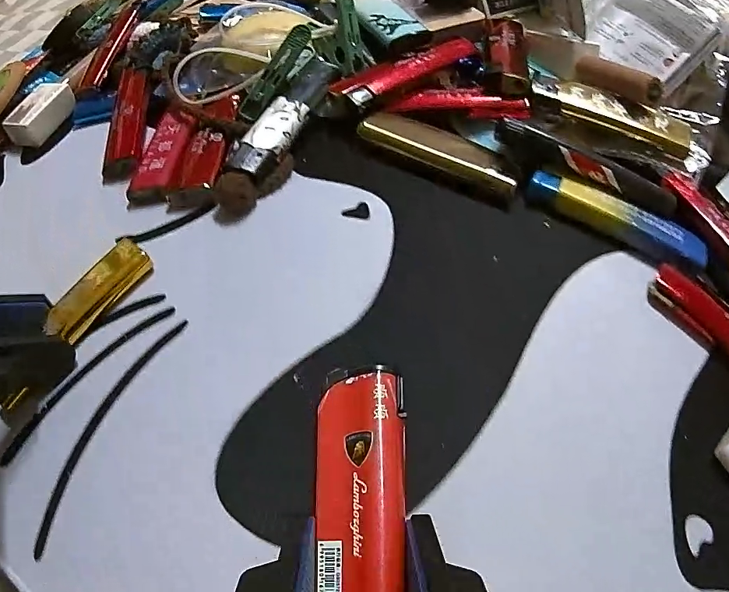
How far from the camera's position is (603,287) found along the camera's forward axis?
16.6 cm

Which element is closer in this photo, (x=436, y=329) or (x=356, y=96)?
(x=436, y=329)

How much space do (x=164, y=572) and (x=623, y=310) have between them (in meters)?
0.176

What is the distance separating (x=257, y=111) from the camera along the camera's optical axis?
0.210 metres

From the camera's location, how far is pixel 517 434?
13.1 centimetres

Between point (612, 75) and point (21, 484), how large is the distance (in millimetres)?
298

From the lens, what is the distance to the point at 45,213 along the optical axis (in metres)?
0.199

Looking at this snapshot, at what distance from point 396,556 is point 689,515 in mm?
95

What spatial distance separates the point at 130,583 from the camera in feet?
0.353

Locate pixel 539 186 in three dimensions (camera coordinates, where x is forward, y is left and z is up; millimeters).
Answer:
(184, -70, 47)

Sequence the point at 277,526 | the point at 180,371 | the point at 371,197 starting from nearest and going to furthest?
the point at 277,526
the point at 180,371
the point at 371,197

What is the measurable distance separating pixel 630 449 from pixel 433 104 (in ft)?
0.550

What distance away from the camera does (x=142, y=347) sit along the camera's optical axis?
151mm

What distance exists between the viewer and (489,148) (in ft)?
0.685

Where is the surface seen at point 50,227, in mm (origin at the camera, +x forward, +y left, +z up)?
(193, 146, 41)

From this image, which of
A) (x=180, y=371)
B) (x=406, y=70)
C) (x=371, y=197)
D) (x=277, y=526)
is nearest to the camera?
(x=277, y=526)

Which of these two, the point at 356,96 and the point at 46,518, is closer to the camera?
the point at 46,518

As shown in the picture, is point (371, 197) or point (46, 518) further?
point (371, 197)

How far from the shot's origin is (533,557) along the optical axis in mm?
110

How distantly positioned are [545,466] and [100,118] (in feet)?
0.927

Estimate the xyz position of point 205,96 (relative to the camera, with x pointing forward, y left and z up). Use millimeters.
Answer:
(227, 80, 108)

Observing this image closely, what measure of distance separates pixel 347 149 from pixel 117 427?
147mm

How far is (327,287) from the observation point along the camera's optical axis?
163mm
